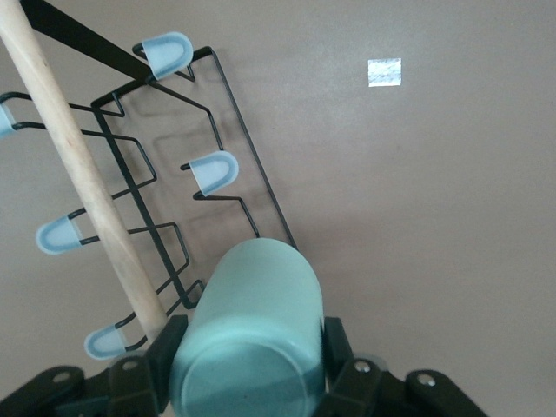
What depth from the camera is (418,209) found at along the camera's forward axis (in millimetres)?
329

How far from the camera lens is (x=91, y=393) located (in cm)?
10.6

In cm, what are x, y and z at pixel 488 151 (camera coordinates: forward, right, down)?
(31.6, 19.7, -5.5)

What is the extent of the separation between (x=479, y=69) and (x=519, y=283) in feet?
0.698

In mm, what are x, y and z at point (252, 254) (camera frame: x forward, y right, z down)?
(177, -15, 24)

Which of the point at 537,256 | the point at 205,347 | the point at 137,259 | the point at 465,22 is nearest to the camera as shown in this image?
the point at 205,347

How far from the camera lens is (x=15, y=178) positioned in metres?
0.354

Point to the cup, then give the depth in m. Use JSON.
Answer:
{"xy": [253, 330], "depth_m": 0.112}

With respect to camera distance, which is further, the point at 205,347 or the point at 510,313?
the point at 510,313

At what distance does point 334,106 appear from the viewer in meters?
0.319

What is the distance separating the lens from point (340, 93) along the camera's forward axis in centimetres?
31.7

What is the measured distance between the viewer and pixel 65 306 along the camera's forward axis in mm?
374

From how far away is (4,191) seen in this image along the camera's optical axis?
14.06 inches

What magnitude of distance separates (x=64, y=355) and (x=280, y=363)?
0.386 meters

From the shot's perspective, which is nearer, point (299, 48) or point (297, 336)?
point (297, 336)

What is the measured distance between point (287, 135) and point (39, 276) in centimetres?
31.4

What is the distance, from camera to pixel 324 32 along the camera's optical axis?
0.310 m

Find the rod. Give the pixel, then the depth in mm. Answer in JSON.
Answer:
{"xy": [79, 166], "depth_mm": 155}

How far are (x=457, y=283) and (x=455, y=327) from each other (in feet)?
0.155
